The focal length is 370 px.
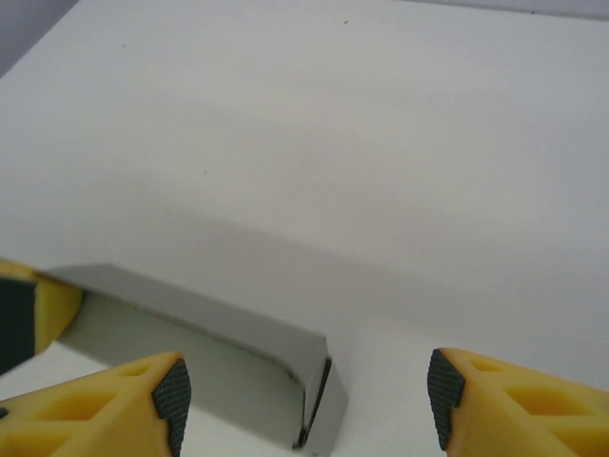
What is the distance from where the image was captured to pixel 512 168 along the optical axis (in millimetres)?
319

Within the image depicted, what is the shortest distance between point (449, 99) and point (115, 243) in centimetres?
35.1

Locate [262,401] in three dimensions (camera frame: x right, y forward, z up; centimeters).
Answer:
(-3.2, 26.4, -12.4)

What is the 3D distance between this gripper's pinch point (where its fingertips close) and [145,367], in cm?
3.9

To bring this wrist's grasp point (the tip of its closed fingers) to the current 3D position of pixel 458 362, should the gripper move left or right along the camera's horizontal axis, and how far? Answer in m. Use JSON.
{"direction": "right", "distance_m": 0.032}

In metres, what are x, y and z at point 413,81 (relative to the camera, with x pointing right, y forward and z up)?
(0.111, 0.385, 0.152)

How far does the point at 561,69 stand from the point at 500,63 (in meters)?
0.056

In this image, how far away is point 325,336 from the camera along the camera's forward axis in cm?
27.8

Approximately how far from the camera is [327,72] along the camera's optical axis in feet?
1.347

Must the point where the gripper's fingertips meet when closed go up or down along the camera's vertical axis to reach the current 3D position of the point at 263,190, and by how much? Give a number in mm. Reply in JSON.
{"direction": "up", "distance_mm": 70}

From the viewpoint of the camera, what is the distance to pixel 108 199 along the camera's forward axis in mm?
375

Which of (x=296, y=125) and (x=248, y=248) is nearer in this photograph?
(x=248, y=248)

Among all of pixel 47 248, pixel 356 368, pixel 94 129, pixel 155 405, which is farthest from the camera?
pixel 94 129

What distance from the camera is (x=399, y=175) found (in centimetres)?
33.4

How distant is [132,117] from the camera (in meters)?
0.428

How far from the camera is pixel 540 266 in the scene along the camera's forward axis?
277mm

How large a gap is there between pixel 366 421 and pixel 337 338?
0.058 metres

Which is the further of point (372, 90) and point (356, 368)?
point (372, 90)

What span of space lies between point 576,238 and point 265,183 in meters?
0.261

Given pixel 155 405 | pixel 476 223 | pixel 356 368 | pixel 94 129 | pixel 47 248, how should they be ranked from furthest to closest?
pixel 94 129
pixel 47 248
pixel 476 223
pixel 356 368
pixel 155 405

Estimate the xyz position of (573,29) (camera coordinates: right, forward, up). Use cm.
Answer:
(27.8, 38.3, 20.7)

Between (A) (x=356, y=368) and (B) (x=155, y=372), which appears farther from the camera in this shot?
(A) (x=356, y=368)

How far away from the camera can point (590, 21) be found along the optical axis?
1.264 feet

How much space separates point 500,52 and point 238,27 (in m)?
0.314

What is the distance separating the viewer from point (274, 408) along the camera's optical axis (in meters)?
0.260

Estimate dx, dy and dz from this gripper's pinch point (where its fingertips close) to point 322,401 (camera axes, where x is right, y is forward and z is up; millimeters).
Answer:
(10, 164, -85)

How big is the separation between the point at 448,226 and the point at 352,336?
0.119m
